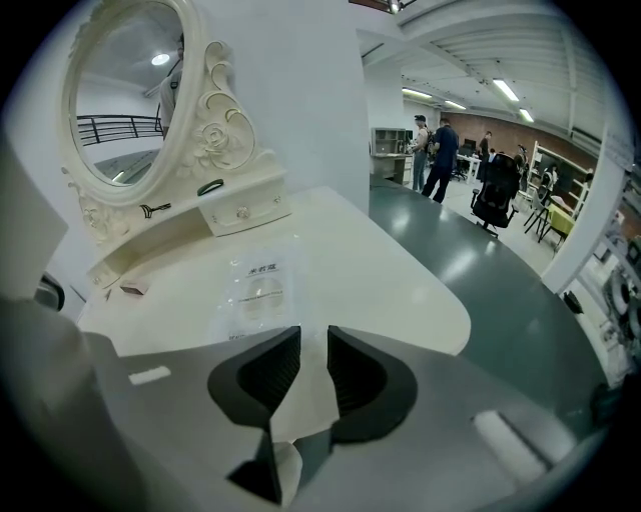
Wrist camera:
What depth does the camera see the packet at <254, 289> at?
About 16.8 centimeters from the camera.
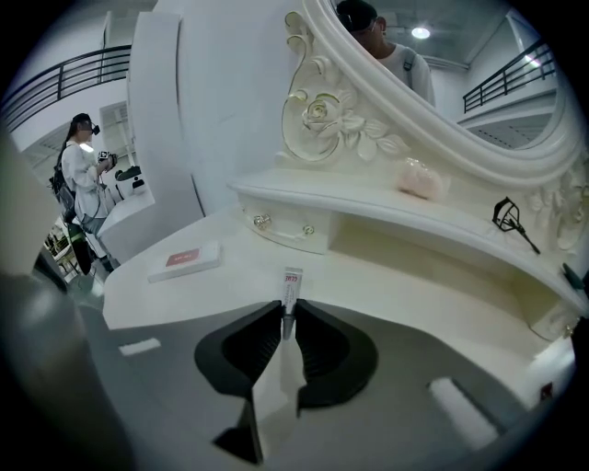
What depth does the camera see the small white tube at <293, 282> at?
About 12.3 centimeters from the camera.
